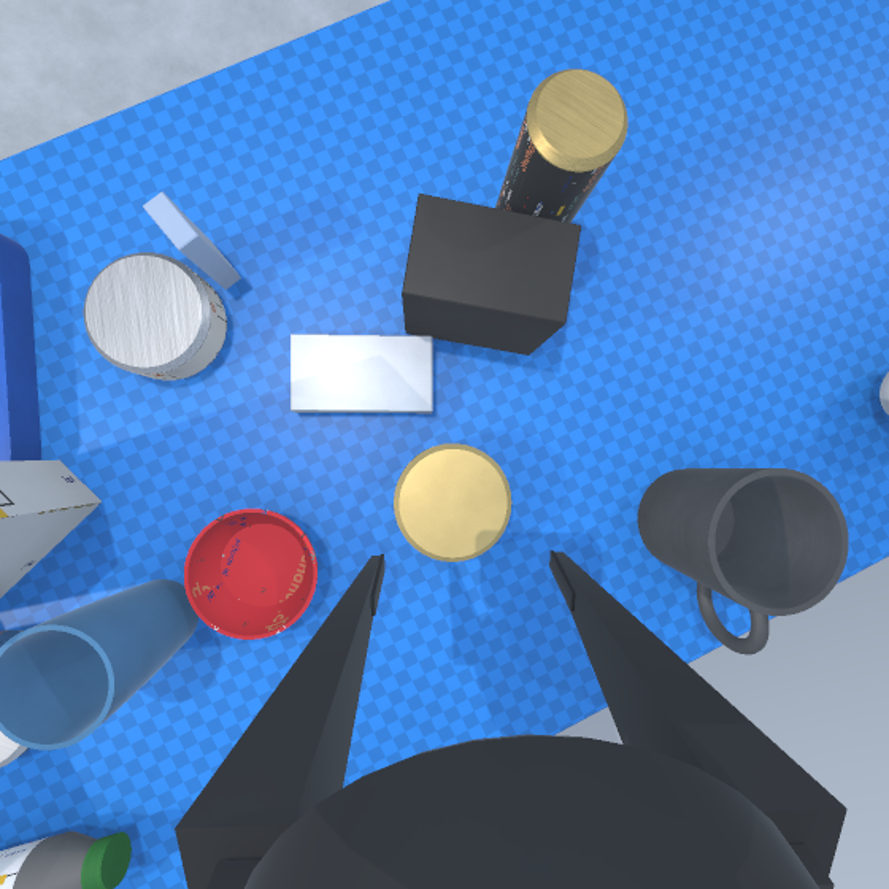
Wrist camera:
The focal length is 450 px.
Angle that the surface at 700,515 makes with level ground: 88°
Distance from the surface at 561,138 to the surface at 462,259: 0.08 meters
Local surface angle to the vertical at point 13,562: 0°
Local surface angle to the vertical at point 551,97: 90°
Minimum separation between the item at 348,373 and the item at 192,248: 0.06 meters
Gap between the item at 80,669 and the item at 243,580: 0.01 meters
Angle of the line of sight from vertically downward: 4°
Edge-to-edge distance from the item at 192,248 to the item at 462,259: 0.13 meters
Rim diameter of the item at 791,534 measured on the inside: 0.08 meters
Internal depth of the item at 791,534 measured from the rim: 0.09 meters
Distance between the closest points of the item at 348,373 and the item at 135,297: 0.05 meters
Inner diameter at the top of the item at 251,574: 0.09 meters
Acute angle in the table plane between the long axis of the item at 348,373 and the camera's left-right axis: 0°
